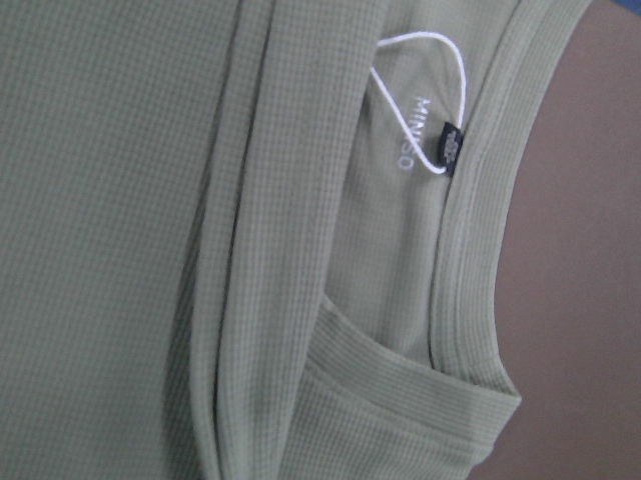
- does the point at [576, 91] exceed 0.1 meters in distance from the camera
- Yes.
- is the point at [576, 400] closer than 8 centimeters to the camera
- No.
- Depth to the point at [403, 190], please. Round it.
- 16 centimeters.
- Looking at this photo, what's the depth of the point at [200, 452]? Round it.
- The camera is 14 centimeters from the point at [200, 452].
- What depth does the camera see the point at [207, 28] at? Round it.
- The camera is 13 centimeters from the point at [207, 28].
